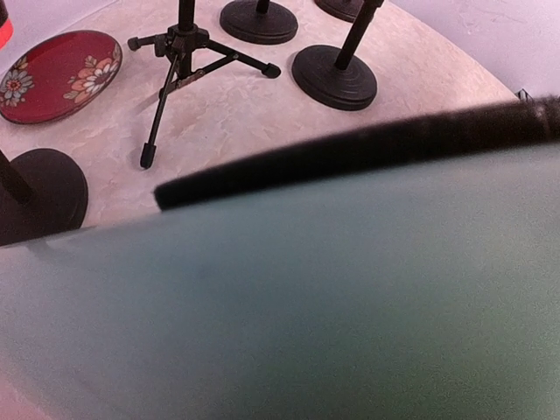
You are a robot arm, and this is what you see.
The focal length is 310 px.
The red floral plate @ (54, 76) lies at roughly 0.27 metres from the camera.
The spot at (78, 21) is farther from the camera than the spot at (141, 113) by 0.06 metres.
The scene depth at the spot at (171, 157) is 0.27 metres.
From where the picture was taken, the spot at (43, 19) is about 0.29 metres away.
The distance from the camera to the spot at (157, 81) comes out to 0.30 metres.
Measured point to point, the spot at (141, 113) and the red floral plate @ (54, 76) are 0.13 metres apart.
